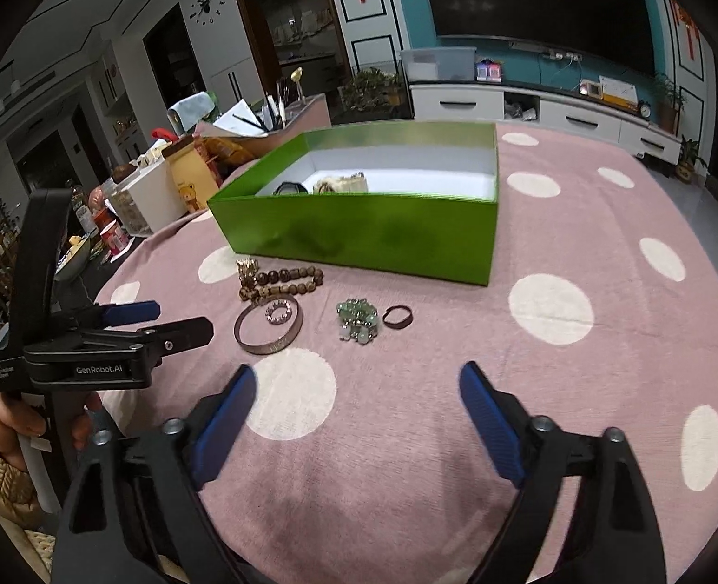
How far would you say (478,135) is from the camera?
0.288 meters

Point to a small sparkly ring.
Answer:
[278, 313]

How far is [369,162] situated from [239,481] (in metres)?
0.396

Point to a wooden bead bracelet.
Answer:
[289, 278]

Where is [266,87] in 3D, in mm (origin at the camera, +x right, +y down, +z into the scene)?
(-870, -1917, 2078)

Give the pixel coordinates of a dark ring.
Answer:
(397, 316)

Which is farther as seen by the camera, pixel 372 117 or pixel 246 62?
pixel 246 62

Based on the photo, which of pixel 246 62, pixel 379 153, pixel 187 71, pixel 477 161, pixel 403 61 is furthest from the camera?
pixel 187 71

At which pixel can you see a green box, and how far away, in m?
[364,238], 0.218 m

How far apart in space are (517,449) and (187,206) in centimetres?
55.0

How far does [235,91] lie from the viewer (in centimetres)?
216.5

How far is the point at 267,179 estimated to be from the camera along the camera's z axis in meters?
0.338

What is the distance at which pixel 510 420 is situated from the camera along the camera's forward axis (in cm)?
7.2

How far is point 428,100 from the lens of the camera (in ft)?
4.901

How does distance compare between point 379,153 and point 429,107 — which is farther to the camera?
point 429,107

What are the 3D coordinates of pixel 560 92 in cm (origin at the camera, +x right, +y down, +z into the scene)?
(124.9, -123.1, 110.1)

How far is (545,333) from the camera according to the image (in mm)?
166

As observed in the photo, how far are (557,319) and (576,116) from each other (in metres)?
1.875

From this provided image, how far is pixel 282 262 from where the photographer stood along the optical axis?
0.278m

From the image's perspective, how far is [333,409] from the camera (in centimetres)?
16.5

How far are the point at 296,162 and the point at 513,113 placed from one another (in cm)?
172.9
